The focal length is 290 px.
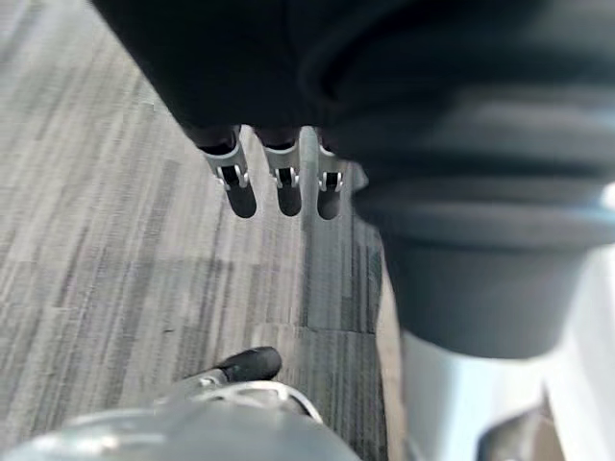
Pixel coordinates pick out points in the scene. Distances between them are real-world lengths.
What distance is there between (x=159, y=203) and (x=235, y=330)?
0.269 m

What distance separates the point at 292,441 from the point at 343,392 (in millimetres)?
375

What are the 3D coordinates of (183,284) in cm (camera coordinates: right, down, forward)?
(-23.0, 7.9, 50.5)

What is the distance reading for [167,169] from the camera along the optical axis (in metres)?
0.552

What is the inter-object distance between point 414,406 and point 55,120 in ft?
2.334

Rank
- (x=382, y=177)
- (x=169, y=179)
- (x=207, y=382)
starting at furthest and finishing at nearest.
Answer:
(x=169, y=179), (x=207, y=382), (x=382, y=177)

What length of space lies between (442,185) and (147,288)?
0.537 metres

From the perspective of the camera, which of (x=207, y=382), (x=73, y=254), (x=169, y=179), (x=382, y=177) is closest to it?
(x=382, y=177)

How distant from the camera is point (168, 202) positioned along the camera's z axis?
0.534 metres

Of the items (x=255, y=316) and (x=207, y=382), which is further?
(x=255, y=316)

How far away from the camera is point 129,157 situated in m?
0.538

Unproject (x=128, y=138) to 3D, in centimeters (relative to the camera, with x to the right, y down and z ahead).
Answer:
(-35.2, -18.9, 54.7)

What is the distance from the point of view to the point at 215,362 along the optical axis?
1.595 feet

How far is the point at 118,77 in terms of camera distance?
1.908ft

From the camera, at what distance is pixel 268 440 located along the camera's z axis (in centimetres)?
18.4

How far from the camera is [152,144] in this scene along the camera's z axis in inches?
21.95

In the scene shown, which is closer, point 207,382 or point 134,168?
point 207,382

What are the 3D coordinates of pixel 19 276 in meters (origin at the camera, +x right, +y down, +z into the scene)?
(-0.455, 0.057, 0.443)

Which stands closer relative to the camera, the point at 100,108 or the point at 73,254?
the point at 73,254

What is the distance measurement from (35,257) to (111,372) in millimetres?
218

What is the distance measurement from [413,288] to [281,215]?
0.537m

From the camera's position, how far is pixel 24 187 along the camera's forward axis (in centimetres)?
47.6

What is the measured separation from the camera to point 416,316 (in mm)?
72
